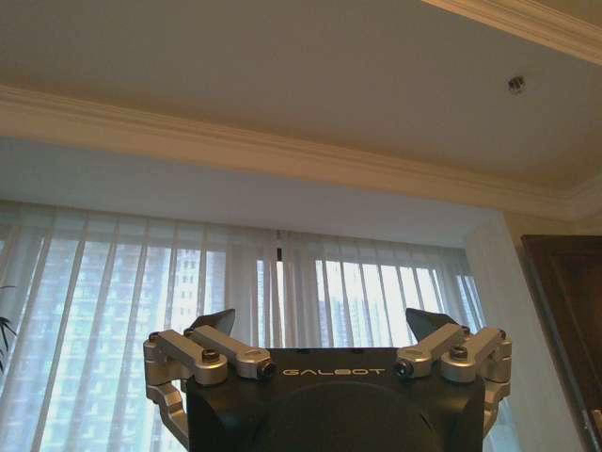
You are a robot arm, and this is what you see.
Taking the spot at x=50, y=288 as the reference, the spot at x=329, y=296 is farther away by 0.6 m.
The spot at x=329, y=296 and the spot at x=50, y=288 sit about 1.8 m from each other.
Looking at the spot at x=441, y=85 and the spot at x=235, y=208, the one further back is the spot at x=235, y=208.
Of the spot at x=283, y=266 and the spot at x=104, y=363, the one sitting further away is the spot at x=283, y=266.
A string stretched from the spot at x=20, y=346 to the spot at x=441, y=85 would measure 2.5 m.
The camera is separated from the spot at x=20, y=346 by 2.0 m.
